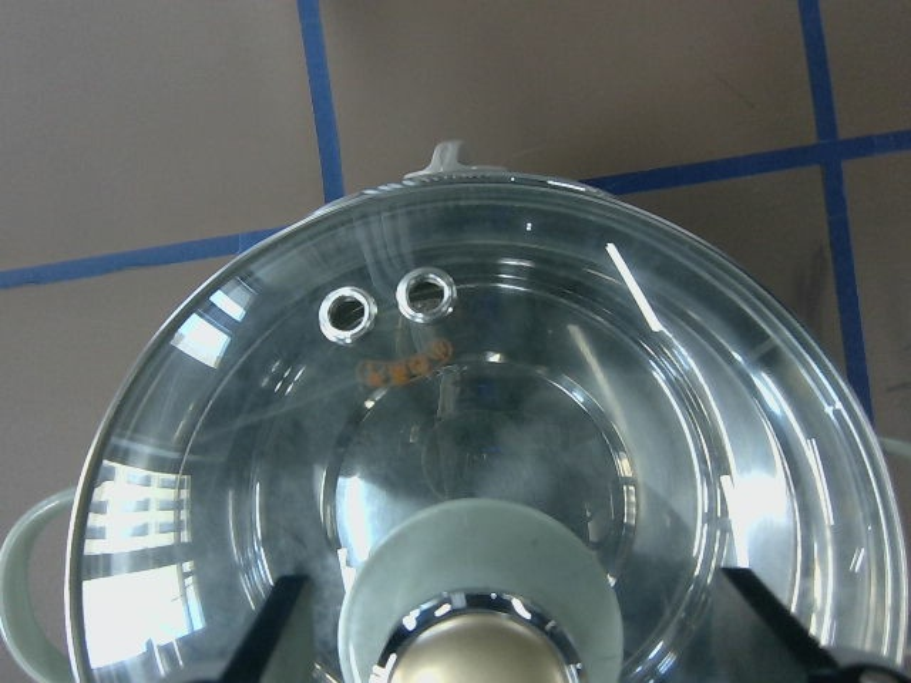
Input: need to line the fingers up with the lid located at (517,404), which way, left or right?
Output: Right
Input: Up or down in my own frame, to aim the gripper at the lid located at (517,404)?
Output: Up
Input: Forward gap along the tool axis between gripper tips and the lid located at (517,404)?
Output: 0.113 metres
